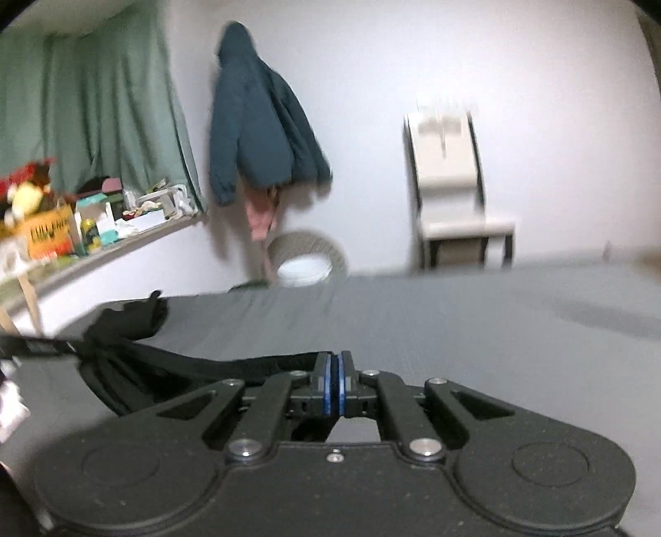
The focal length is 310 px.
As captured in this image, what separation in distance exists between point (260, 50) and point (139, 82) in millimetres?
675

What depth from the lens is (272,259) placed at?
1748 millimetres

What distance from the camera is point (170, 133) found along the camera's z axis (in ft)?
3.575

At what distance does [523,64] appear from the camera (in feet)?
3.535

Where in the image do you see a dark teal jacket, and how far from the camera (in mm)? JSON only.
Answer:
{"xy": [260, 120], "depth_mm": 1143}

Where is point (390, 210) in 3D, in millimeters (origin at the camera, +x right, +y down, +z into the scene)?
(286, -405, 1568)

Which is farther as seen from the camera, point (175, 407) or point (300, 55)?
point (300, 55)

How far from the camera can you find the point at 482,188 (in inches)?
53.27

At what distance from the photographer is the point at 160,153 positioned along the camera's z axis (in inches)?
43.52

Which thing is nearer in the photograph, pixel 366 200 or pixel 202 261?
pixel 202 261

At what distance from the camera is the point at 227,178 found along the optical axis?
1107mm

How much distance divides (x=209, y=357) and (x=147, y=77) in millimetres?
1353

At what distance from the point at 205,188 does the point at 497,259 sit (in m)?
1.601

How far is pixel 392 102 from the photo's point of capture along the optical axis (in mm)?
1321

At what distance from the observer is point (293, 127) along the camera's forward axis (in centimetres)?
128.1

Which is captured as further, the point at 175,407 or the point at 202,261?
the point at 202,261

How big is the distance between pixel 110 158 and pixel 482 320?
1712 mm

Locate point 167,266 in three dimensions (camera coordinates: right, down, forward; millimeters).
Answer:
(-678, -84, 1097)

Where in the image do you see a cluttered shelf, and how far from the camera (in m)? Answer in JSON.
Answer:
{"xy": [83, 231], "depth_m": 0.719}
